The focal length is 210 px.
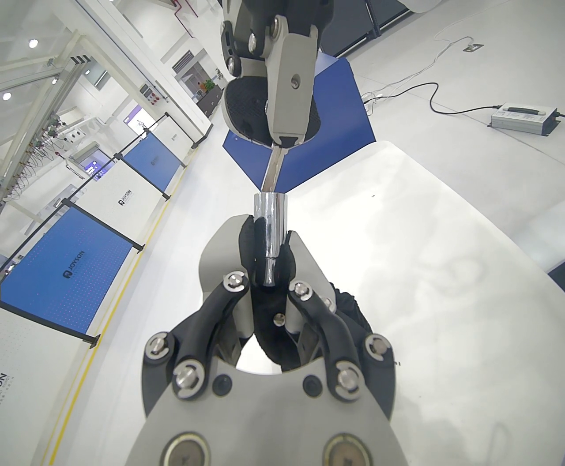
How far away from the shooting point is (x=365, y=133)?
2.034ft

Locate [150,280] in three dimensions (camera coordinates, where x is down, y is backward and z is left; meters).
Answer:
(0.507, -2.416, 1.391)

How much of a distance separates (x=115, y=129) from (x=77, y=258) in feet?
13.894

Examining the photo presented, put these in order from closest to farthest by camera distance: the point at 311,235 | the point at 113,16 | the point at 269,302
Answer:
1. the point at 269,302
2. the point at 311,235
3. the point at 113,16

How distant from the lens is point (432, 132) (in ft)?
4.190

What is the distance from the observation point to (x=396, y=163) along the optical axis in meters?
0.475

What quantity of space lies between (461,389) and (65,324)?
3.190m

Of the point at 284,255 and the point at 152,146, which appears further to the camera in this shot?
the point at 152,146

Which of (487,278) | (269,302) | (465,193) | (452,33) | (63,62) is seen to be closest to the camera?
(269,302)

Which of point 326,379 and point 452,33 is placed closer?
point 326,379

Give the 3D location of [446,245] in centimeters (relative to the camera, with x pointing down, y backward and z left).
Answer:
(1.4, -31.2, -27.0)

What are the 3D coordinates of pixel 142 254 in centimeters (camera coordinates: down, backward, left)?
(27.2, -320.2, 196.8)

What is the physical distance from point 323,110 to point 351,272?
1.514 ft

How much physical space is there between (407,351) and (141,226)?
413.3 cm

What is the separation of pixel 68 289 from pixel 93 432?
1598 mm

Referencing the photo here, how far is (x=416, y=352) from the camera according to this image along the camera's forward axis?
257 mm

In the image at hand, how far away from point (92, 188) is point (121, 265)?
1.309 metres

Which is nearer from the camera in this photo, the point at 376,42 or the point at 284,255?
the point at 284,255

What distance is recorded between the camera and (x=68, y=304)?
223.3 centimetres

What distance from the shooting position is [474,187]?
0.917 metres

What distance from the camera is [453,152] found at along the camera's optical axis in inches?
43.38

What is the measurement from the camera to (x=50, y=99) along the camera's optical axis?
4088 millimetres

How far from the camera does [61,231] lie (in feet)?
8.190
